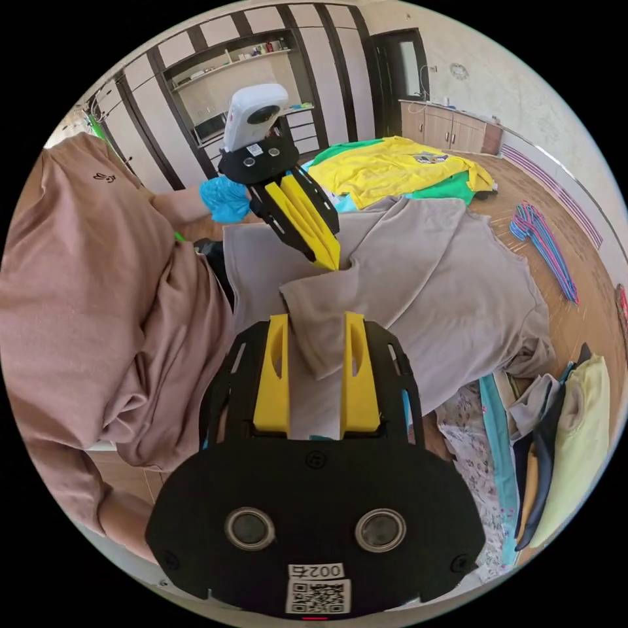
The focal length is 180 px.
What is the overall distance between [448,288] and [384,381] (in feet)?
1.12

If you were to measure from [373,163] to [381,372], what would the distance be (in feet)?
2.74

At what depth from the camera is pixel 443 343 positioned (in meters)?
0.22

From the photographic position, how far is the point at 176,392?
7.18 inches

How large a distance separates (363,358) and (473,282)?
0.41m

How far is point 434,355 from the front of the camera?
21.6cm

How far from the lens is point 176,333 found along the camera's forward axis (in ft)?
0.67

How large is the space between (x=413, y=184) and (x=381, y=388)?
2.258 feet

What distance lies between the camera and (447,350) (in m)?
0.22

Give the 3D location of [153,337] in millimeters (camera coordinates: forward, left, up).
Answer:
(182, 214, -25)

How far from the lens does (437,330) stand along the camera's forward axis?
23.4 centimetres

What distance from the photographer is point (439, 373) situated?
208 mm

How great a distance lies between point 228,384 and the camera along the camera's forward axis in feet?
0.23

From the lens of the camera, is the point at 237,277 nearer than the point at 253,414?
No

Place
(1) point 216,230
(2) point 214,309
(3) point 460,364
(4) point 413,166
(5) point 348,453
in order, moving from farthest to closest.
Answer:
(1) point 216,230 → (4) point 413,166 → (2) point 214,309 → (3) point 460,364 → (5) point 348,453

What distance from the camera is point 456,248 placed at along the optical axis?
35.4 cm

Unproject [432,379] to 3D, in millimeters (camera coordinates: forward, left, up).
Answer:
(206, -155, -81)

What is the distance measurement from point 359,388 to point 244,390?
0.156ft

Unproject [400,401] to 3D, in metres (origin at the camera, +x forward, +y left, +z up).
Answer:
(0.065, -0.035, -0.034)

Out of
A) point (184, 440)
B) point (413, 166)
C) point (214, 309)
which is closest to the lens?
point (184, 440)

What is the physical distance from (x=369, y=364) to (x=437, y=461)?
0.167 feet

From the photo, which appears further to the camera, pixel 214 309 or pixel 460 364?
pixel 214 309
